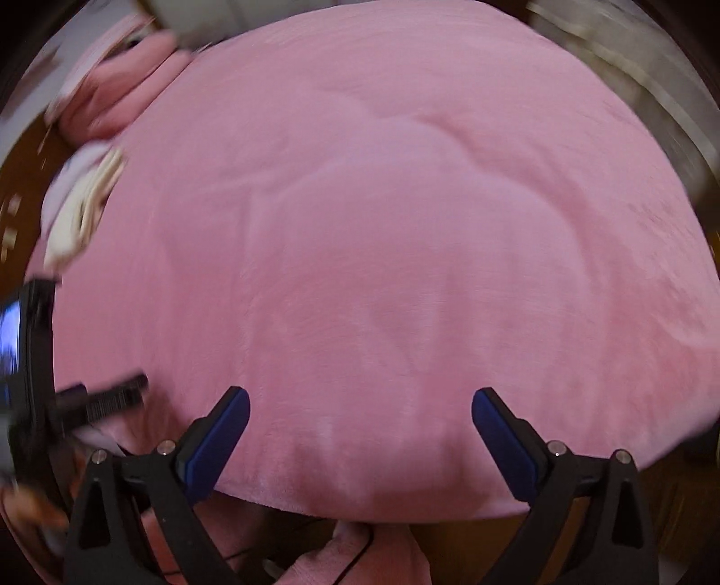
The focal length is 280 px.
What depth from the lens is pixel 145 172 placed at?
35.6cm

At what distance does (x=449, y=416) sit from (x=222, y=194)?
0.311 meters

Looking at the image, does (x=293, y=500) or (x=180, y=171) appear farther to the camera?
(x=180, y=171)

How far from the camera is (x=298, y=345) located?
196mm

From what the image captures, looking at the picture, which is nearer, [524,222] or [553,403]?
[553,403]

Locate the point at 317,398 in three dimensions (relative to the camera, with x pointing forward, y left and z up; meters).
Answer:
(0.183, 0.029, -0.063)

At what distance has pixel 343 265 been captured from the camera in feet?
0.691

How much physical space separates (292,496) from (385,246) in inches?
8.59

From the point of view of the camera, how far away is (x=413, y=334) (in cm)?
18.9

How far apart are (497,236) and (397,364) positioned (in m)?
0.132

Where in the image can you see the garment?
(83,205)

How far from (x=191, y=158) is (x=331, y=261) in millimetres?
322

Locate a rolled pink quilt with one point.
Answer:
(112, 99)

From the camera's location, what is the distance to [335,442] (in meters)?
0.176

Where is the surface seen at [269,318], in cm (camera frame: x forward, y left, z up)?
(20.7, 7.0, -0.8)

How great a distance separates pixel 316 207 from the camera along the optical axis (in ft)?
0.764

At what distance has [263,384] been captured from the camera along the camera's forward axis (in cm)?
19.3

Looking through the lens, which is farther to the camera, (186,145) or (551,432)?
(186,145)

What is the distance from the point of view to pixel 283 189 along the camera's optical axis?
0.248 meters
